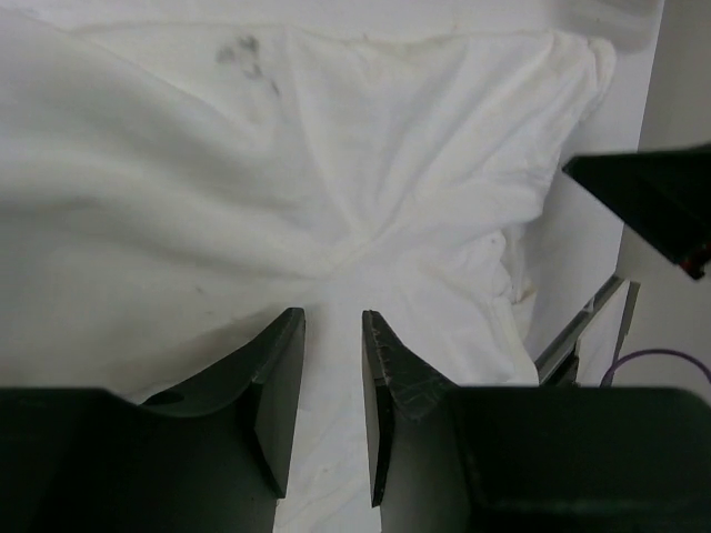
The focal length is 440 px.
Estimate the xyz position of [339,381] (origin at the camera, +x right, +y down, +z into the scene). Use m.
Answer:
(-0.004, 0.052, 0.206)

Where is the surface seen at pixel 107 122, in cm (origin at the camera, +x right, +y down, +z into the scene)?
(-6.0, -3.7, 10.8)

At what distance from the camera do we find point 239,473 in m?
0.068

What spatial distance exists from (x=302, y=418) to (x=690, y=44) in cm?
57.2

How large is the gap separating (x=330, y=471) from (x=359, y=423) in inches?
1.09

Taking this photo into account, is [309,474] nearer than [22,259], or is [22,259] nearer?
[22,259]

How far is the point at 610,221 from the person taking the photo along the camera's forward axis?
501 millimetres

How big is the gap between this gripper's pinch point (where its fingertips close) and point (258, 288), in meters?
0.030

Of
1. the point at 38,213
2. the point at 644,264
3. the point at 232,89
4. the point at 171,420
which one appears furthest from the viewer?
the point at 644,264

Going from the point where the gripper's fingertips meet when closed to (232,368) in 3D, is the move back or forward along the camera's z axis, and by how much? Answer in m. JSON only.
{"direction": "back", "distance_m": 0.058}

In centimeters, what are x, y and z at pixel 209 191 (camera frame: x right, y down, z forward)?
(-4.2, -2.4, 13.3)

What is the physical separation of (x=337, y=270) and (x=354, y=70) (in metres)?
0.077

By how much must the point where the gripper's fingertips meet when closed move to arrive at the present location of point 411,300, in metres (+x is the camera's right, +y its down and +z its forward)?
(0.038, -0.002, 0.075)

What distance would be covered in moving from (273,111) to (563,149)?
28.6 centimetres

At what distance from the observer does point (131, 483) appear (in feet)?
0.138

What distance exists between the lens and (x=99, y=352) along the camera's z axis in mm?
124

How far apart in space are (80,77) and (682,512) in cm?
12.6

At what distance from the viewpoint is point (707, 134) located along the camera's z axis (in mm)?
489

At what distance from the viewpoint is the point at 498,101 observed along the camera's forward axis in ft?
0.732

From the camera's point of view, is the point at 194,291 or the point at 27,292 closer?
the point at 27,292

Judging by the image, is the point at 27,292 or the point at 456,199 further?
the point at 456,199

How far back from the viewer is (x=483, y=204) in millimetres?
235

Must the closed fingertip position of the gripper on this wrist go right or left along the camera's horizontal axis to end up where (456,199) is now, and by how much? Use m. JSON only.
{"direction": "right", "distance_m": 0.061}

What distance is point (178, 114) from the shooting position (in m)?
0.115

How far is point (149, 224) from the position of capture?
12.1cm

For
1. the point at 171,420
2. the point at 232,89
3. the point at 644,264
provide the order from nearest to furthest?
the point at 171,420 < the point at 232,89 < the point at 644,264

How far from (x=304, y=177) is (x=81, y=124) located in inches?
2.67
